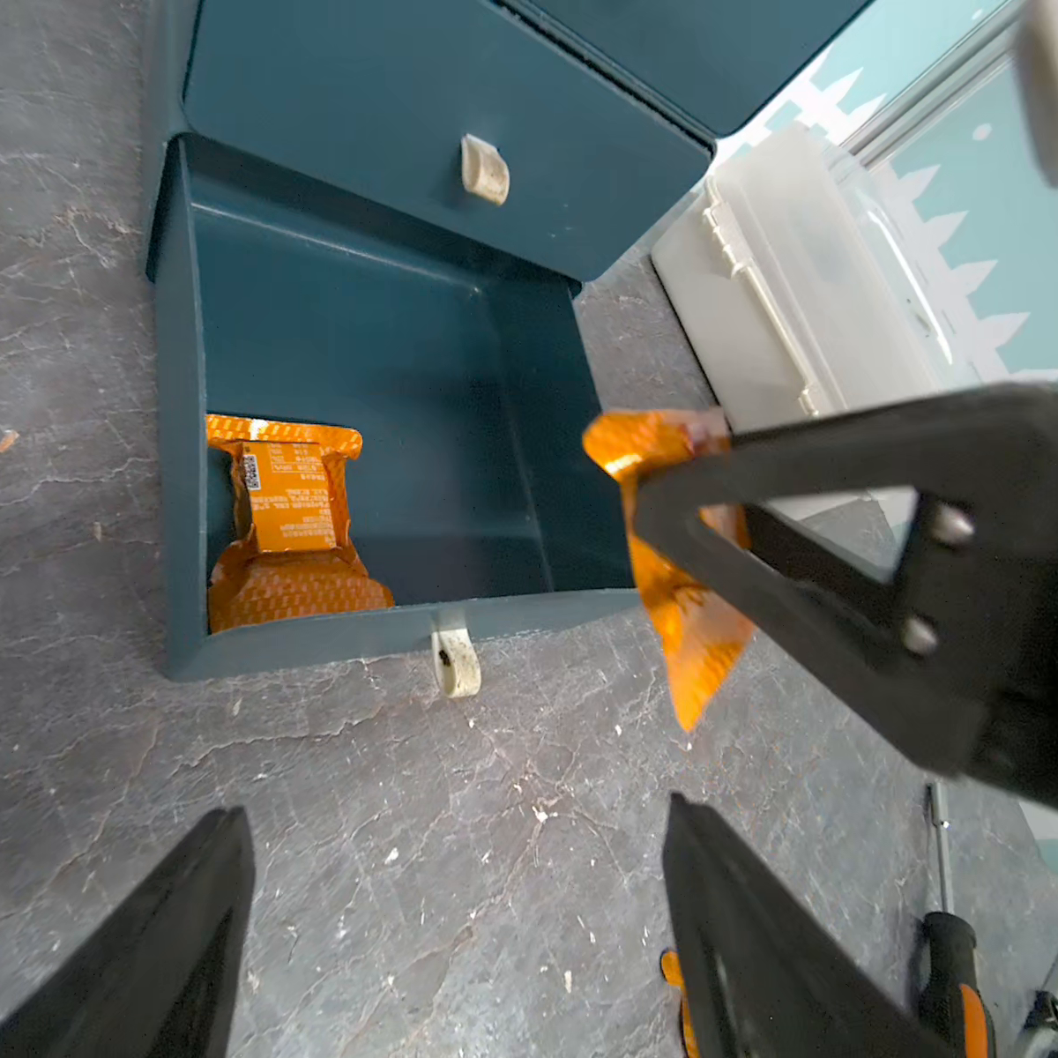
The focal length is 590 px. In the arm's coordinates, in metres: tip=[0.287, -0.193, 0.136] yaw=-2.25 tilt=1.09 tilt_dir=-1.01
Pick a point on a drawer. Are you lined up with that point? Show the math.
Drawer: pixel (349, 90)
Spot straight below the gripper: (239, 865)
Gap right in the image ≈ -0.033 m (measured parallel to the ground, though from here the point appears right of the landing spot)
Gap up in the image ≈ 0.191 m
Image right, in the arm's axes = (cos(yaw), sin(yaw)) = (cos(-2.25), sin(-2.25)) = (-0.628, -0.778)
Image up, in the arm's axes = (-sin(yaw), cos(yaw)) = (0.778, -0.628)
Move = gap right × image right + gap up × image up = -0.033 × (-0.628, -0.778) + 0.191 × (0.778, -0.628) = (0.169, -0.094) m
New position = tip + move = (0.287, -0.193) + (0.169, -0.094) = (0.456, -0.287) m
Length of the move = √(0.169² + (-0.094)²) = 0.193 m
Lined up (within 0.02 m)? 0.193 ≥ 0.02, so no
